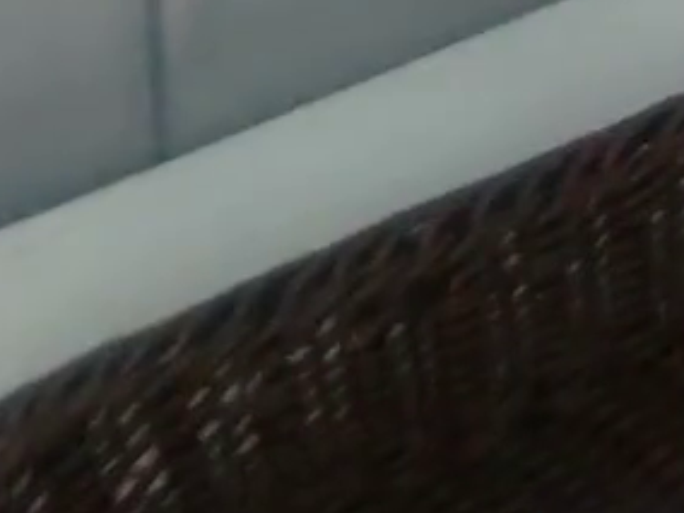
How far does point [42, 152] lie from the point of view of this shot, in meters?
Answer: 0.427
How far does point [196, 444] lie from the point of view of this shot, in meters?
Answer: 0.307
How far does point [107, 131] lie from the point of view of this shot, in meters?
Answer: 0.436
How far does point [59, 494] lie from the point of view of this shot, in meters?
Answer: 0.289
How far does point [331, 473] lie from the point of view of this shot, in meters?
Answer: 0.336
